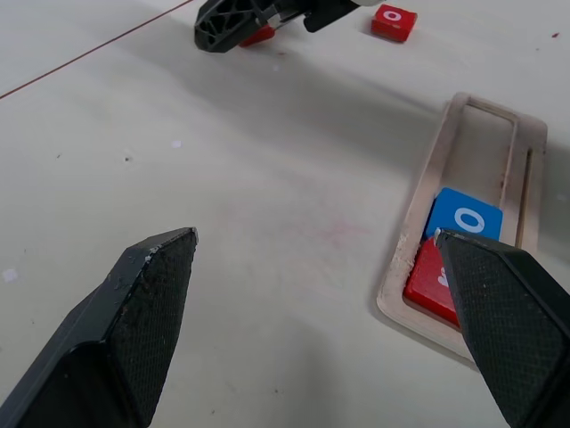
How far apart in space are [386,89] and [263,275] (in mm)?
160

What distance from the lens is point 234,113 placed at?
205 millimetres

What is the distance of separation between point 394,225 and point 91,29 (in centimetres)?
24.3

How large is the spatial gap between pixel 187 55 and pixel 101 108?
0.230 feet

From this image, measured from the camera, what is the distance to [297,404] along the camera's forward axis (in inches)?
4.83

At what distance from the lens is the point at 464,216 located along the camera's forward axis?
168 mm

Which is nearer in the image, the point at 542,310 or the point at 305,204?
the point at 542,310

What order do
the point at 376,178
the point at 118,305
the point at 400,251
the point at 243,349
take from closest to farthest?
the point at 118,305, the point at 243,349, the point at 400,251, the point at 376,178

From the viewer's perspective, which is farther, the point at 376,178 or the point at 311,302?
the point at 376,178

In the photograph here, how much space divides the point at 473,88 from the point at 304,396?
0.23 meters

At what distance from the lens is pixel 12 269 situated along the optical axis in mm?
136

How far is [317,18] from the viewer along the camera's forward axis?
0.677ft

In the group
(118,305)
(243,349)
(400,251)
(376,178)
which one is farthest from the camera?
(376,178)

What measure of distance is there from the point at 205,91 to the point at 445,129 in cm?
14.8

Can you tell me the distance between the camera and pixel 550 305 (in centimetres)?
6.2

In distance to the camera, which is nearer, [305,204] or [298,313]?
[298,313]

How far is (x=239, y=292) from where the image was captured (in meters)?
0.14

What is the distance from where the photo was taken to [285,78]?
23.0 cm

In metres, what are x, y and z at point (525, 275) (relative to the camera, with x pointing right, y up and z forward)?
(0.048, -0.012, 0.069)

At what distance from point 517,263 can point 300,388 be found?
0.282ft

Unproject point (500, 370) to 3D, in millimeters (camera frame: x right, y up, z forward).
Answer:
(45, -32, 72)

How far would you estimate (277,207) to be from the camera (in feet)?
0.56

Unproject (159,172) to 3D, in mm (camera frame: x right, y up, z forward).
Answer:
(-62, 22, 172)
